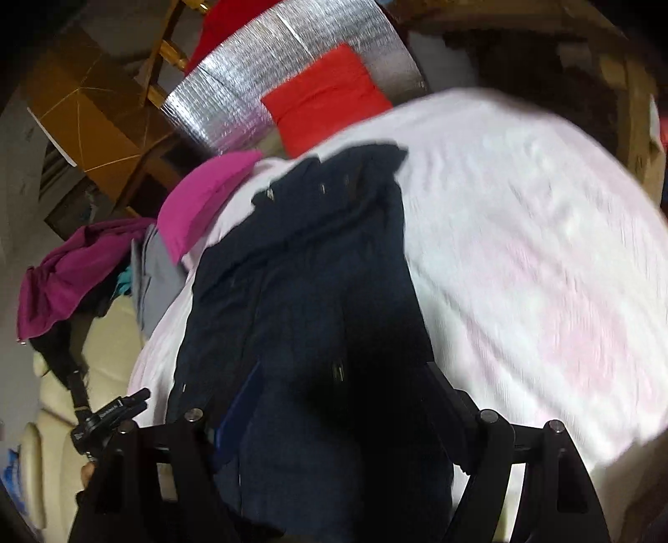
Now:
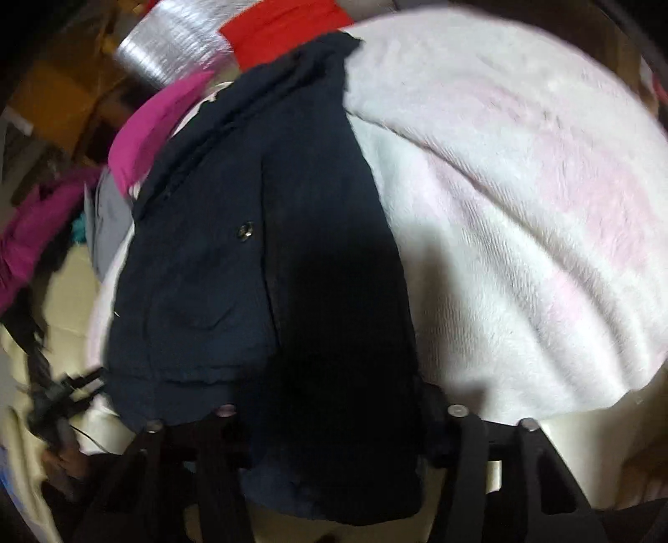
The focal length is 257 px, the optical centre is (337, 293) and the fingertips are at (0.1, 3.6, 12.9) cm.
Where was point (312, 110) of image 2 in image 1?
[379, 254]
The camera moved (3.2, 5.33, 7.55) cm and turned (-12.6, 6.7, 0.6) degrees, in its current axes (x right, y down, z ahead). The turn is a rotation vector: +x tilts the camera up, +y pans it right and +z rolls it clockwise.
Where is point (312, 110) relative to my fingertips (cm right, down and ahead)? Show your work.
Same point in image 1: (379, 254)
Lens distortion: too large to triangulate
Depth by eye ≈ 17.4 cm
Right of the camera ≈ -2.1 cm
Down from the camera ≈ -15.2 cm
From the fingertips = (right, down, depth) - fingertips = (-2.1, -15.2, 17.4) - (0.1, 3.6, 12.9) = (-2.2, -18.8, 4.5) cm
Is that point where the fingertips would close? no
